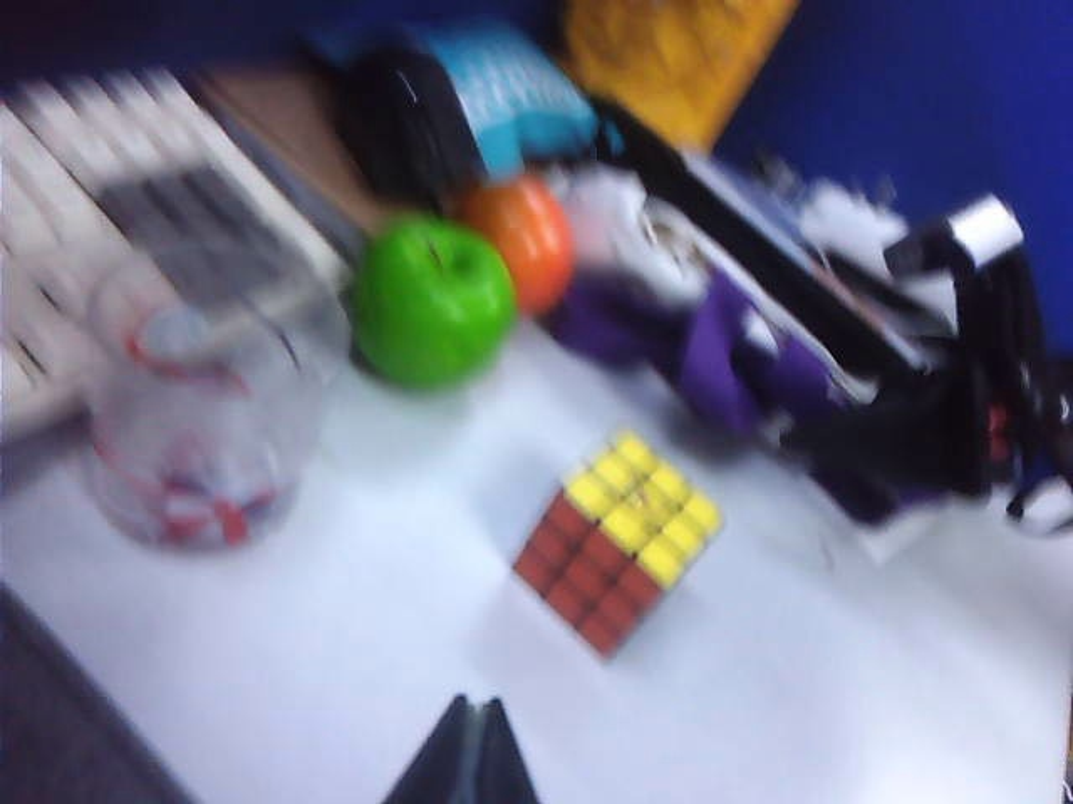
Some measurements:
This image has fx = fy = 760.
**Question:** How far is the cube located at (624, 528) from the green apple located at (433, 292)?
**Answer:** roughly 5.5 inches

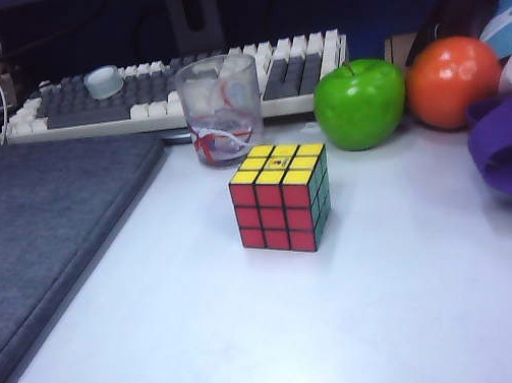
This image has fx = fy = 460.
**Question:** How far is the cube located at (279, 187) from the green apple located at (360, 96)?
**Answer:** roughly 5.8 inches

